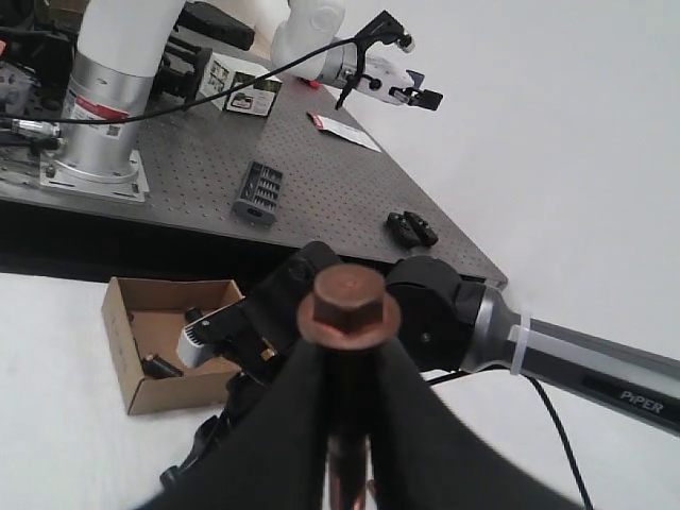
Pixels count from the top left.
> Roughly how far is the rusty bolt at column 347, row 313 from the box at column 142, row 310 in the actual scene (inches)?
23 inches
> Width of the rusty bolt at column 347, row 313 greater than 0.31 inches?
Yes
